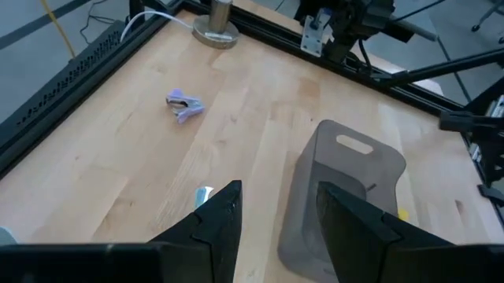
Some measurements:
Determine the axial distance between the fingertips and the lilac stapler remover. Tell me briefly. The lilac stapler remover is 0.28 m ahead.
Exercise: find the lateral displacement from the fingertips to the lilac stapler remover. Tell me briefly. 0.11 m left, more or less.
